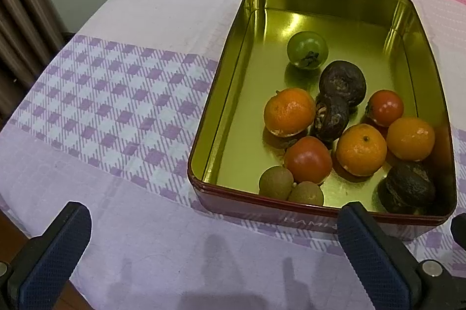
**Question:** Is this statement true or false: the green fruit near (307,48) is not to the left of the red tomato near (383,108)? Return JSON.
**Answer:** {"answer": "false"}

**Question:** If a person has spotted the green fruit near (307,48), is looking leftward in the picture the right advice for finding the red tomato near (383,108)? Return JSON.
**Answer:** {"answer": "no"}

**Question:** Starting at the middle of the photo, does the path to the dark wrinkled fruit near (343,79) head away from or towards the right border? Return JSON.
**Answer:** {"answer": "towards"}

